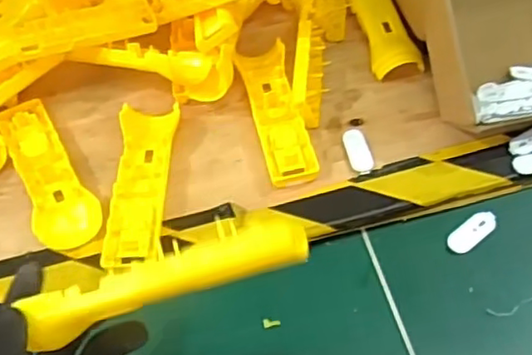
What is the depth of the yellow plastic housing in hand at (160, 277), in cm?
32.4
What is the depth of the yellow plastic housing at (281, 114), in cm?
56.8
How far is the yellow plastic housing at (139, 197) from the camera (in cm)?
53.3
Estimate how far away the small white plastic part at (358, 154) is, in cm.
55.5
